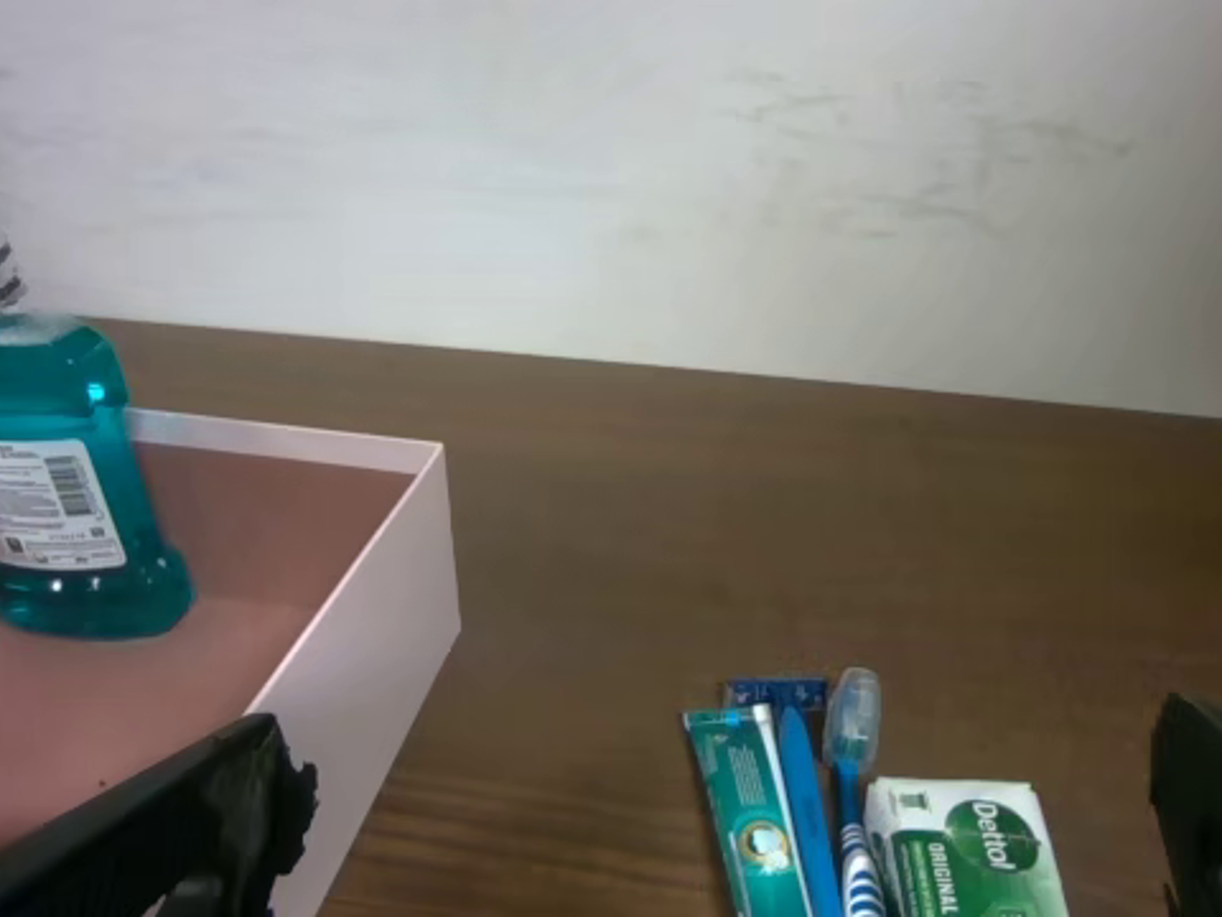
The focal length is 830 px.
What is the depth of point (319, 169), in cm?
58.4
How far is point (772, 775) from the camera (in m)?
0.284
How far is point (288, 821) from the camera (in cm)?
9.2
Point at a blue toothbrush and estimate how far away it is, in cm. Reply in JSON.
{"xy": [856, 701], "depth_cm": 30.6}
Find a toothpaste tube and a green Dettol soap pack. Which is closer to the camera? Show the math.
Toothpaste tube: at (731, 734), depth ≈ 30.5 cm
Green Dettol soap pack: at (958, 829), depth ≈ 25.1 cm
Depths: 25.1 < 30.5
Closer: green Dettol soap pack
